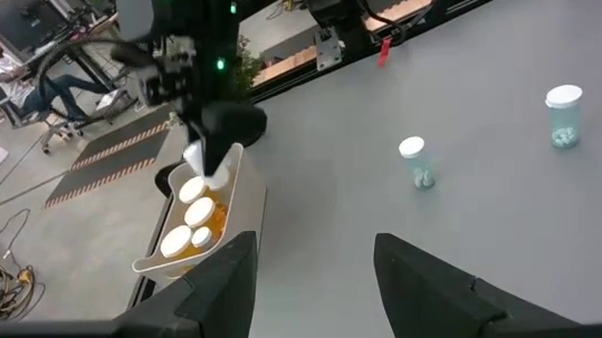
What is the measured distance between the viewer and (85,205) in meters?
2.847

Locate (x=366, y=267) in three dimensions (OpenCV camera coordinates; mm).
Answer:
(69, 104, 380)

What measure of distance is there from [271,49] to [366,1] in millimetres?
315

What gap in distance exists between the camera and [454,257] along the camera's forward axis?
346mm

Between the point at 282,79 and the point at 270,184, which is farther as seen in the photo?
the point at 282,79

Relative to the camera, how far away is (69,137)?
4262mm

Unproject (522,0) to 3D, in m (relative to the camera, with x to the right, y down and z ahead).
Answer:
(0.343, -0.262, 0.585)

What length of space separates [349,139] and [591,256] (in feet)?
1.031

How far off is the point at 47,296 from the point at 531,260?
2.718 meters

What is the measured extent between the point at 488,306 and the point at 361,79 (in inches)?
23.89

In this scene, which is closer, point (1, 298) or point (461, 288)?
point (461, 288)

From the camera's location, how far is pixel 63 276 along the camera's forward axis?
227.8 cm

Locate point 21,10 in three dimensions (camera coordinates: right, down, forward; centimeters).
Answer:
(-265.7, -150.9, 334.8)

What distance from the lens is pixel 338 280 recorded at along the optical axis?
0.384 meters

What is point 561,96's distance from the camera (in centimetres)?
34.7

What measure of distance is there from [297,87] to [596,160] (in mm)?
497

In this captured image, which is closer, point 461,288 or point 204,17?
point 461,288

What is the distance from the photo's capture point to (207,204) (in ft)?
1.543

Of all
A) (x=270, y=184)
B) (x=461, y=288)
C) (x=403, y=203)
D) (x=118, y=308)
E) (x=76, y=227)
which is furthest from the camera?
(x=76, y=227)

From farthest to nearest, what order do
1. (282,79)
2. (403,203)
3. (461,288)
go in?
(282,79) → (403,203) → (461,288)

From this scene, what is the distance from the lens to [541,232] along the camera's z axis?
32.7 cm

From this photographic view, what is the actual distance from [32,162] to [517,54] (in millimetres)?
5209

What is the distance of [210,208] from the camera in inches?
18.20
